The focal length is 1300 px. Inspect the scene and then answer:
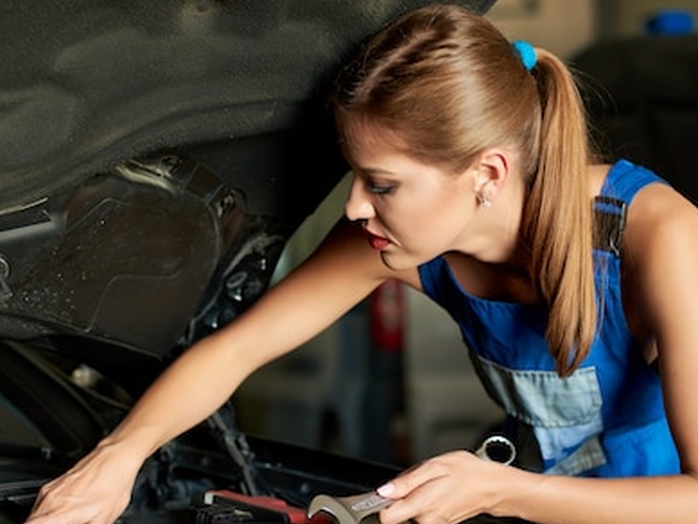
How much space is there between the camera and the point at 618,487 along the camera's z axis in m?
1.47

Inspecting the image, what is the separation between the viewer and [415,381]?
4.83 metres

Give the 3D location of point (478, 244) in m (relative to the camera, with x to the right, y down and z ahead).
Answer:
(0.17, -0.02, 1.67)

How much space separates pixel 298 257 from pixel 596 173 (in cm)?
64

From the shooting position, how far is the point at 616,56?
444 centimetres

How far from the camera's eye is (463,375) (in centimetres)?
481

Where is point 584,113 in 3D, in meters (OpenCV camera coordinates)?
(0.30, -0.19, 1.64)

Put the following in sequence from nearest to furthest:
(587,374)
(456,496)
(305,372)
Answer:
(456,496) < (587,374) < (305,372)

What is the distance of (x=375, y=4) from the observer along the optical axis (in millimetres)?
1529

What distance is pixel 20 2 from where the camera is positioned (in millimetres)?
1205

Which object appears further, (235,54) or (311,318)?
(311,318)

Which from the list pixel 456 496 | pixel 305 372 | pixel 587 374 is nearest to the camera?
pixel 456 496

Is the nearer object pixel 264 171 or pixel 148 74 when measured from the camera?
pixel 148 74

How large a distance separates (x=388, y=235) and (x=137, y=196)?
1.01ft

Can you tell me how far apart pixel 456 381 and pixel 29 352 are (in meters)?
2.95

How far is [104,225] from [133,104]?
18cm

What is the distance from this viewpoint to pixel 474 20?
1.54 m

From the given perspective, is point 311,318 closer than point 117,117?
No

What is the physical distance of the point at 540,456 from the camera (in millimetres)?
1793

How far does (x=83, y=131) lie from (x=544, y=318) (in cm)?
66

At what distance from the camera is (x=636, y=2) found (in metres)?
8.25

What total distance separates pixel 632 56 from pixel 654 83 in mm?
180

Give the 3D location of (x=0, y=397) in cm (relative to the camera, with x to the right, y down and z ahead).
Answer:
(-52, 20, 193)
